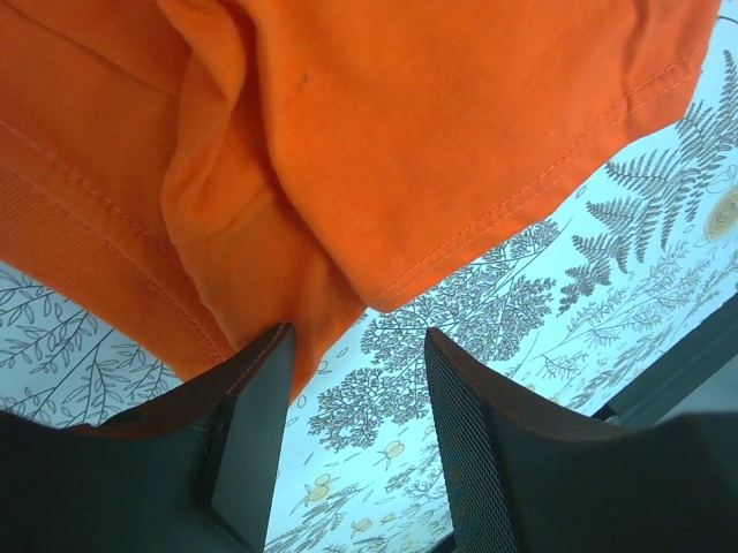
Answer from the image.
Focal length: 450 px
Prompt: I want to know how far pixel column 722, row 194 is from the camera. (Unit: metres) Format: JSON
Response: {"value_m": 0.267}

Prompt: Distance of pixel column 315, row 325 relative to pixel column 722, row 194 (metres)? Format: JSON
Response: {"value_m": 0.266}

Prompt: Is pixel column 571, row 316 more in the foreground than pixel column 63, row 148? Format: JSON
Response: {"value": false}

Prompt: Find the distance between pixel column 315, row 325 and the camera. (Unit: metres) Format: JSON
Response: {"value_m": 0.154}

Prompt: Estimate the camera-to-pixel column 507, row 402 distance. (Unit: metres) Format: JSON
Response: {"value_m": 0.084}

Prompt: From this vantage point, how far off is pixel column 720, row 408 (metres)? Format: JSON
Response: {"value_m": 0.520}

